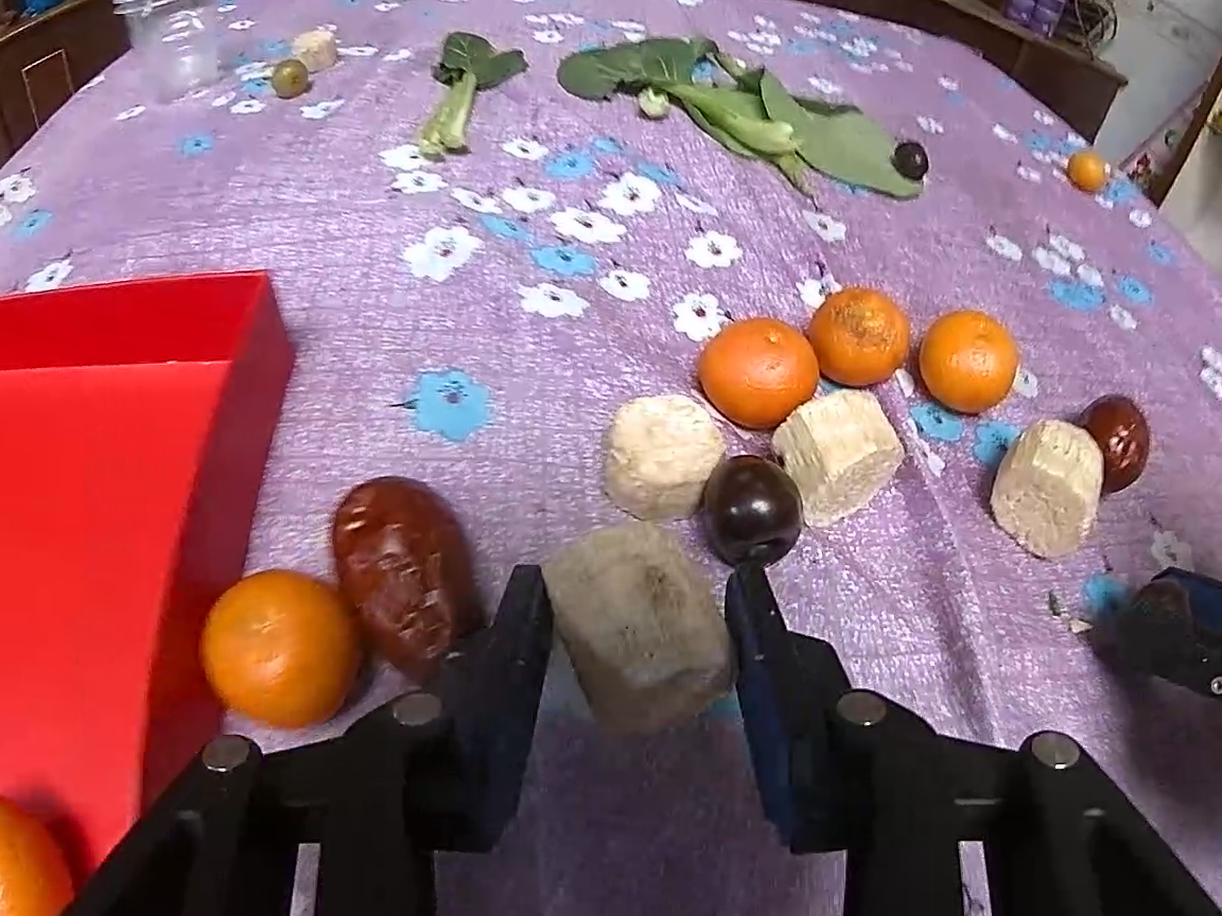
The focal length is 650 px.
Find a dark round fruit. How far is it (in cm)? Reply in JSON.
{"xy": [750, 501], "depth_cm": 14.7}
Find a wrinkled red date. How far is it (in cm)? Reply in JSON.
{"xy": [403, 559], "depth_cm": 12.3}
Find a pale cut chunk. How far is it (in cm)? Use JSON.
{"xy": [1045, 496], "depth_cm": 16.3}
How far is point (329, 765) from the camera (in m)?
0.069
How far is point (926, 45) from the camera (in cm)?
56.1
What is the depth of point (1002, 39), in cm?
112.4
